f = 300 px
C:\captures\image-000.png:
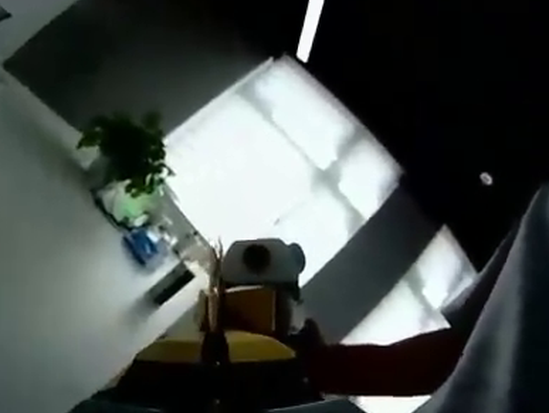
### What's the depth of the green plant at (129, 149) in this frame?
1.02m

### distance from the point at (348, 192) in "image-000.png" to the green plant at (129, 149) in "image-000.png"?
2.11m

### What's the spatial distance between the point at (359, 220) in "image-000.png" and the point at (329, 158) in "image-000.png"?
0.64m

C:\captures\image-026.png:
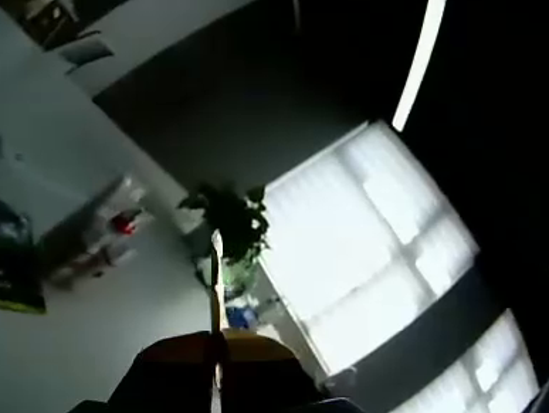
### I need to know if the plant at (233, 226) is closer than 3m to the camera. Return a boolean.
true

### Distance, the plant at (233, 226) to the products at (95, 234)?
0.87m

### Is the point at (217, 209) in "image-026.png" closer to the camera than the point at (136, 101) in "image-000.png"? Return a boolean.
true

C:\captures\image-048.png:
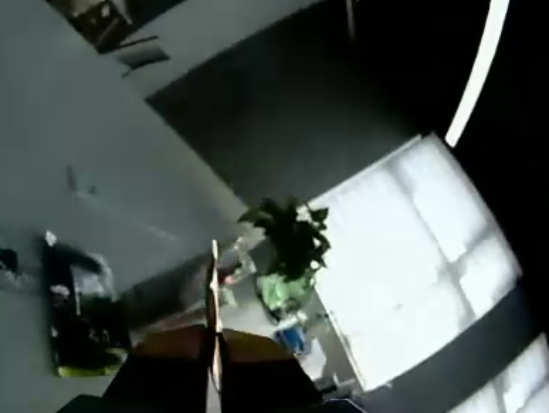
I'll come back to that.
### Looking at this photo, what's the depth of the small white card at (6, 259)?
0.19m

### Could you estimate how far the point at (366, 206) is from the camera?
2.71m

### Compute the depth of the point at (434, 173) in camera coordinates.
2.66m

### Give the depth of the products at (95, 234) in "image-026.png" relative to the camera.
0.31m

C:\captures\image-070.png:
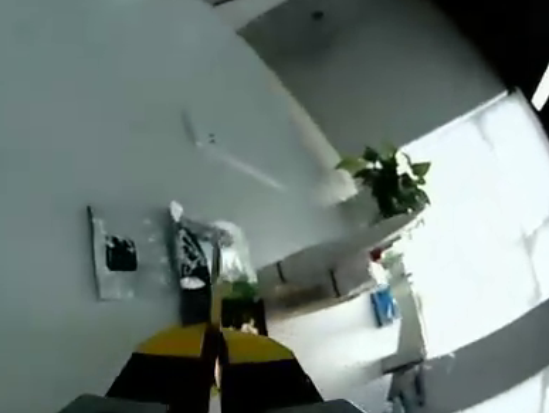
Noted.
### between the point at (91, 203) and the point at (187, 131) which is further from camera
the point at (187, 131)

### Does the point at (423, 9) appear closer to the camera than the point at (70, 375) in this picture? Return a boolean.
false

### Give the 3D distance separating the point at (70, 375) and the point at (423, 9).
3.57m

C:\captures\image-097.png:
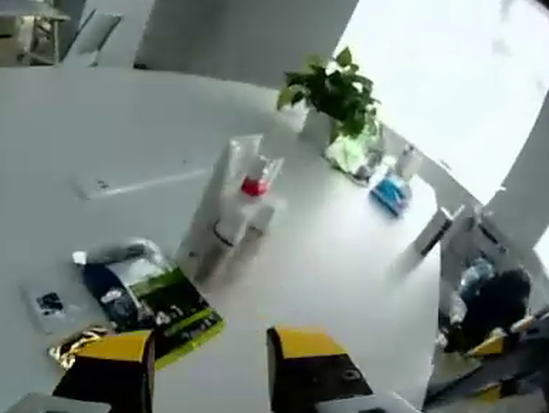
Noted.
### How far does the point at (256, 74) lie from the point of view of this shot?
2.64m

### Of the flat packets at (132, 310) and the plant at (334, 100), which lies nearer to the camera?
the flat packets

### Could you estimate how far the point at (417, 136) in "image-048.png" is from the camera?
2.73m

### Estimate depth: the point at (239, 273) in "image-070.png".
0.28m

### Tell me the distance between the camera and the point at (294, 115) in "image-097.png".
1.35m

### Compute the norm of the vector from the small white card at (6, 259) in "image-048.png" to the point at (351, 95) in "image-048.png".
3.23m

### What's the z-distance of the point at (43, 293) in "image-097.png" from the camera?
0.23m

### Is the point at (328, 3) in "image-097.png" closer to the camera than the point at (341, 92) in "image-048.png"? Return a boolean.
true

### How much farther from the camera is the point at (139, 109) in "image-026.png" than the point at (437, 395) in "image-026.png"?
0.95m

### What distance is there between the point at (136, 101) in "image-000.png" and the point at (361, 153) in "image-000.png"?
2.20m

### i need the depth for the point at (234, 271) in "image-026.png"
1.33m

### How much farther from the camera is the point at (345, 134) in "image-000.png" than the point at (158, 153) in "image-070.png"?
2.58m

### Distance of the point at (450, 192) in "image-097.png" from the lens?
2.17m

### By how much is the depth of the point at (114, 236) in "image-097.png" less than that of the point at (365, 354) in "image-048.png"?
1.93m

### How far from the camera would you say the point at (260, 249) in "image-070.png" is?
0.36m

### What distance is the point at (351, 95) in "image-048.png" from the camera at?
2.98m

